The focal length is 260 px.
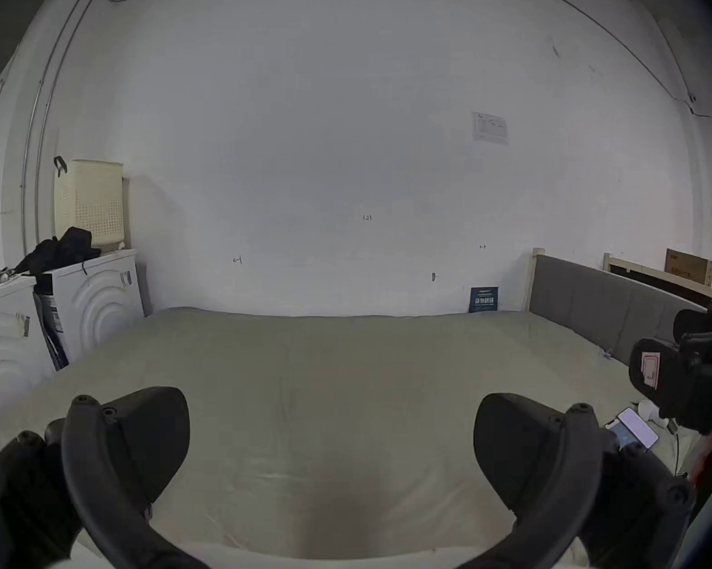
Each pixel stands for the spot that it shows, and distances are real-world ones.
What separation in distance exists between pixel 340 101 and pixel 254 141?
0.454 m

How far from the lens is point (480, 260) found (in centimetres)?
124.8

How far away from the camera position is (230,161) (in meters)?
1.049

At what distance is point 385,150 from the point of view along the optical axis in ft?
3.570

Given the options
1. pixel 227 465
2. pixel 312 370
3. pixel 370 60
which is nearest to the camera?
pixel 227 465

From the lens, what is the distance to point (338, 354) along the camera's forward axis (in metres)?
0.849

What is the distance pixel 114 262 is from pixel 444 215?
163.4cm

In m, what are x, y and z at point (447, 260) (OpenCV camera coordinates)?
(0.457, -0.119, 1.237)

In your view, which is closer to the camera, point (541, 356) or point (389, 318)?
point (541, 356)

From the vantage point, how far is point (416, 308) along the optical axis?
1284mm

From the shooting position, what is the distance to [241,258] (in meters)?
1.173

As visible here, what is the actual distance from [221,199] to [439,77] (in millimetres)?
1285

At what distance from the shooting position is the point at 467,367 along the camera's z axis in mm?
758

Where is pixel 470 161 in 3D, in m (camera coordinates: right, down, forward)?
(0.585, -0.606, 1.121)

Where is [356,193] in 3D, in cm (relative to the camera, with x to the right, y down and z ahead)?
(0.8, -41.7, 113.2)

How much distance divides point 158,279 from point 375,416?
4.458 ft

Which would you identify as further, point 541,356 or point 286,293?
point 286,293

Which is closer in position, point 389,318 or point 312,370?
point 312,370

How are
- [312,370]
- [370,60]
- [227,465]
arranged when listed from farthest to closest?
[370,60] > [312,370] > [227,465]

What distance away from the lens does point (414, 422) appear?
54.0cm

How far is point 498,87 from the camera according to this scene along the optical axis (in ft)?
3.316

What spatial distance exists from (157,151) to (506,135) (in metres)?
1.905

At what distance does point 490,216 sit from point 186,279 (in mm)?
1638
